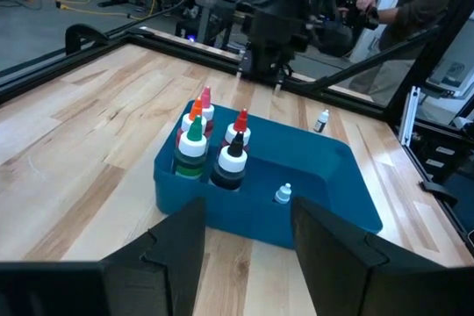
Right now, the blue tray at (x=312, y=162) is 14.9 inches from the gripper tips.
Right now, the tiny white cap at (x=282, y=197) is 9.8 inches from the gripper tips.
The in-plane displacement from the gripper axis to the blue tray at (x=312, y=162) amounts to 5.1 inches right and 4.2 inches down.
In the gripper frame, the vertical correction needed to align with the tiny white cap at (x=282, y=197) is 4.2 inches down.
